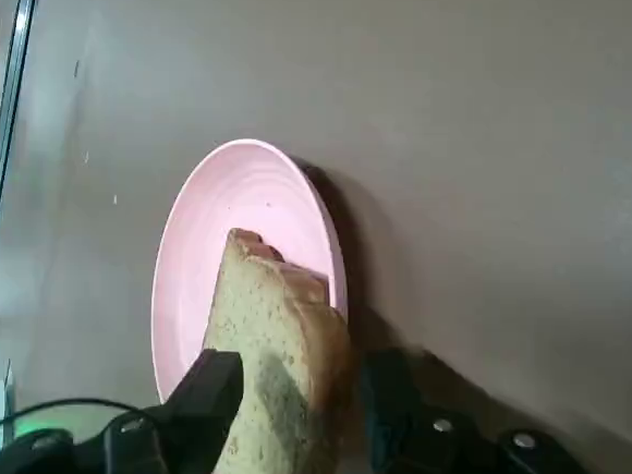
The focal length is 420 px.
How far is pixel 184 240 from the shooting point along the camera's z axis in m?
0.31

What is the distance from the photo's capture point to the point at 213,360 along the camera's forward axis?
13.5cm

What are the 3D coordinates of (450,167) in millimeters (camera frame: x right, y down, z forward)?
(57, -30, 176)

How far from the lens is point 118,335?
45.7 cm

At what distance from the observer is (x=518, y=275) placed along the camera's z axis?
0.15 m

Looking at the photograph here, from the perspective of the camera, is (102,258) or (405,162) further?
(102,258)

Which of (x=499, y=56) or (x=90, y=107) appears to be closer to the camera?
(x=499, y=56)

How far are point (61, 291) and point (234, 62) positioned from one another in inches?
20.92

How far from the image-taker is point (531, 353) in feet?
0.48

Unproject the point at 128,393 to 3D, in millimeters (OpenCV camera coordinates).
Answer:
(-186, 155, 422)

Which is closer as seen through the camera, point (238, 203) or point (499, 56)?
point (499, 56)

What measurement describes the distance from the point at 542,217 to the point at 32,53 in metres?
1.50

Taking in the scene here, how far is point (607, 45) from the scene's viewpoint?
136mm

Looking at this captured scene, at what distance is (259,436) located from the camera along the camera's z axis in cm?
17.2

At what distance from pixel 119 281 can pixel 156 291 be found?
0.584 feet

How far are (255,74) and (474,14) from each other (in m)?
0.17

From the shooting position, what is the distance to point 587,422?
0.428 feet
